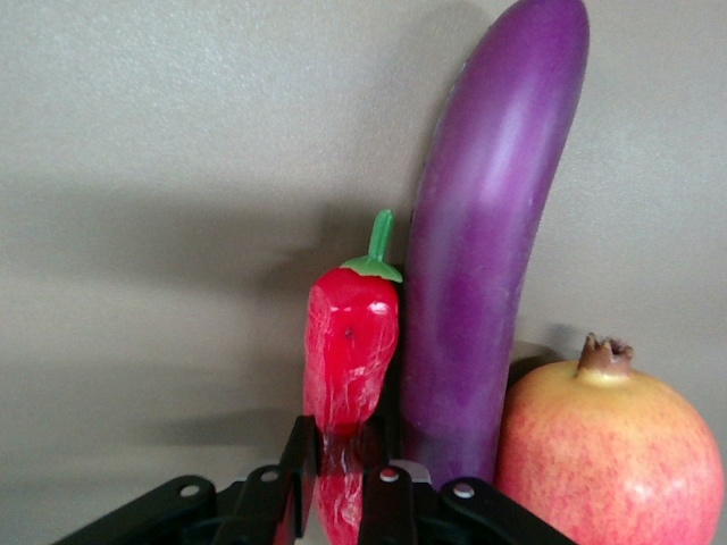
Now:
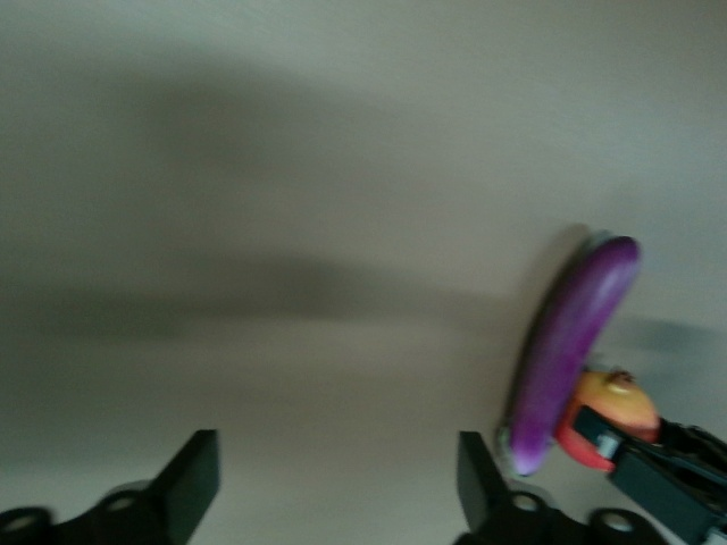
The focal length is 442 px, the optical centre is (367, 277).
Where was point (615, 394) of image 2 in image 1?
[602, 394]
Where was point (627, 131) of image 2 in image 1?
out of view
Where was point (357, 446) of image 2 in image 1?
[39, 515]
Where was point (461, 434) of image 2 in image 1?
on the gripper
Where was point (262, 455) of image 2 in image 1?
out of view
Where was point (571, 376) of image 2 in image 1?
[486, 343]
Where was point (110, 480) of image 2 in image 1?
out of view
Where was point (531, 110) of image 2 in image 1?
out of view
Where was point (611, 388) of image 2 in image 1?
[594, 382]
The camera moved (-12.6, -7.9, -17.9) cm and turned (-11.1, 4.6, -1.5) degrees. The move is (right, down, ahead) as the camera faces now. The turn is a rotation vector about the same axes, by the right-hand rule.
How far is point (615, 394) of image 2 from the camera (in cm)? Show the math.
Match in image 1: (602, 394)
Lens distortion: small
With the camera's turn undone = (602, 394) rotated by (11.1, -4.6, 1.5) degrees = (550, 308)
Shift in y = 308 - 394 = -86 px
Pixels from centre = 308 - 277 = 31 px
Depth = (focal length * move down - pixels from centre * move ahead) / shift = (442 * (-7.9) - 31 * (-17.9)) / (-86) = (-3491.8 - (-554.9)) / (-86) = -2936.9 / (-86) = 34.1 cm
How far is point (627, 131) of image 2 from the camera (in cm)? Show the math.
Match in image 1: out of view, so can't triangulate
Estimated depth ~ 28.5 cm
